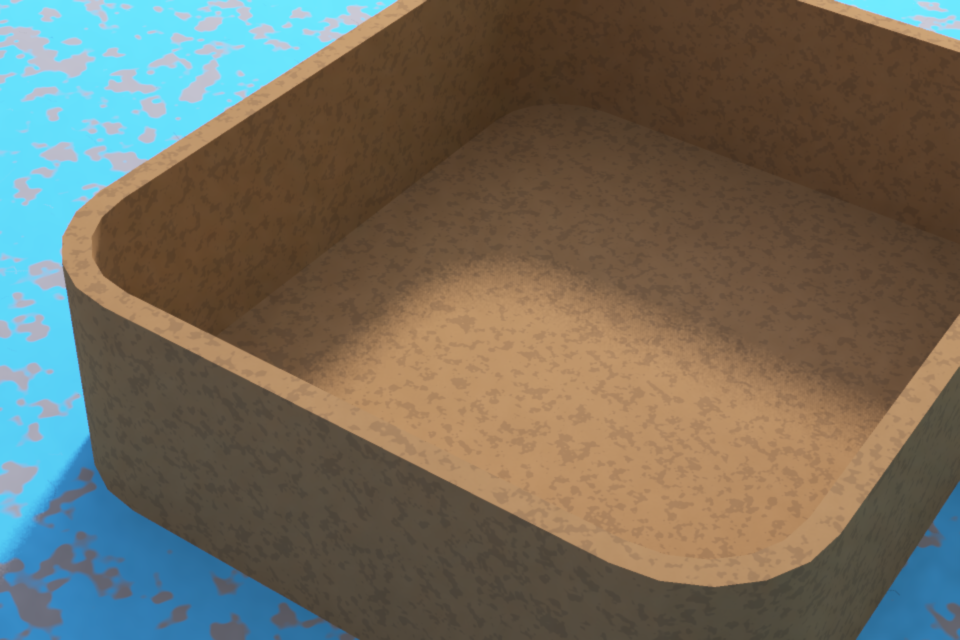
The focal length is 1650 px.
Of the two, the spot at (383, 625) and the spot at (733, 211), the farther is the spot at (733, 211).
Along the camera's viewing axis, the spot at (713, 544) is 429 mm out.
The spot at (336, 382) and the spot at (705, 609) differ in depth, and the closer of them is the spot at (705, 609).
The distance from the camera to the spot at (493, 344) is 490 mm.
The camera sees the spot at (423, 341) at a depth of 490 mm.
